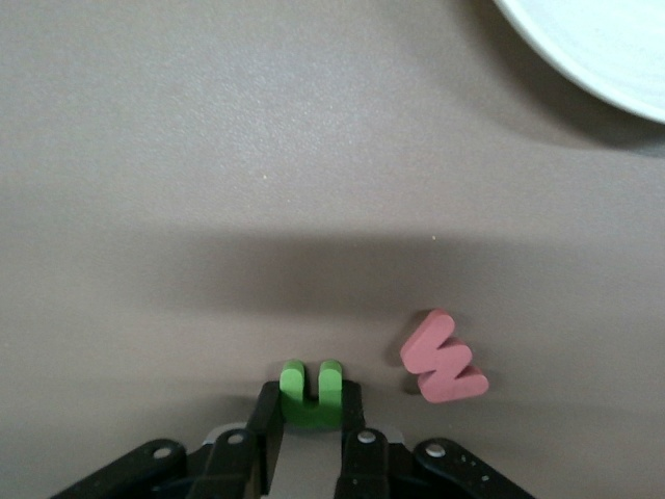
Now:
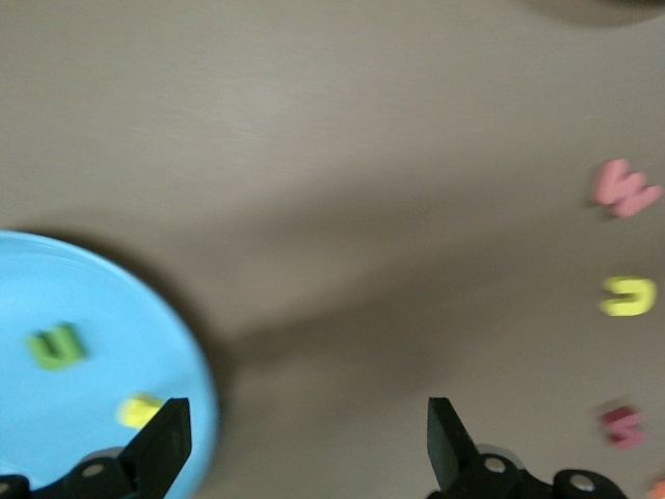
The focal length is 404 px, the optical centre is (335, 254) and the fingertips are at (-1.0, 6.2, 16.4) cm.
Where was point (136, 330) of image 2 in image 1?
out of view
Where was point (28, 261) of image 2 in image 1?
out of view
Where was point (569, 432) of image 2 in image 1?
out of view
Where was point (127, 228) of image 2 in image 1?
out of view
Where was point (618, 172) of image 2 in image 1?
[440, 333]
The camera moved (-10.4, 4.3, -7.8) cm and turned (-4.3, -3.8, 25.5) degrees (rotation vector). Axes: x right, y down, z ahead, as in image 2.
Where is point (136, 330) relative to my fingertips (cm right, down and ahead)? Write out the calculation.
Match in image 1: out of view, so can't triangulate
Depth by eye ≈ 22.5 cm
Right of the camera = (x - centre x) × depth / focal length = (136 - 335) × 22.5 / 404 = -11.1 cm
Down from the camera = (y - centre y) × depth / focal length = (330 - 254) × 22.5 / 404 = 4.2 cm
Offset = (right, down, depth) - fingertips = (-11.1, 4.2, 22.5) - (-1.0, 6.2, 16.4) = (-10.1, -2.0, 6.1) cm
Between the fingers? no
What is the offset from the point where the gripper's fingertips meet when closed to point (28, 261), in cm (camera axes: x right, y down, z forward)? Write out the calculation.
Match in image 1: out of view, so can't triangulate
Depth by eye ≈ 21.2 cm
Right of the camera ≈ -16.3 cm
Down from the camera ≈ 0.4 cm
Offset = (right, down, depth) - fingertips = (-16.3, 0.4, 21.2) - (-1.0, 6.2, 16.4) = (-15.3, -5.8, 4.8) cm
Between the fingers? no
